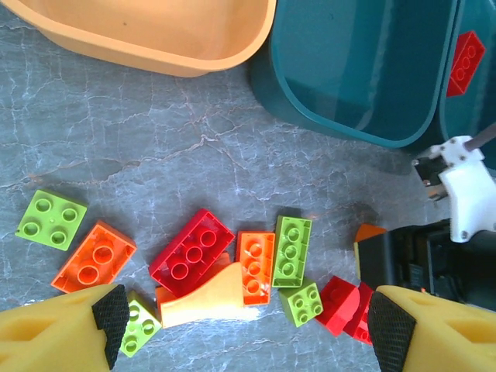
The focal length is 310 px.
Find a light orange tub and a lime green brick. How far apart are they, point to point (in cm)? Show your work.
Light orange tub: at (180, 38), depth ≈ 23.5 cm
Lime green brick: at (302, 302), depth ≈ 27.4 cm
Offset in the image plane ≈ 24.2 cm
Depth offset = 27.4 − 23.5 = 3.9 cm
Distance = √(offset in the image plane² + depth offset²) = √(24.2² + 3.9²) = 24.5 cm
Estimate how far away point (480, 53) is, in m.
0.343
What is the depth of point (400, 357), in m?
0.076
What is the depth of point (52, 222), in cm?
19.5
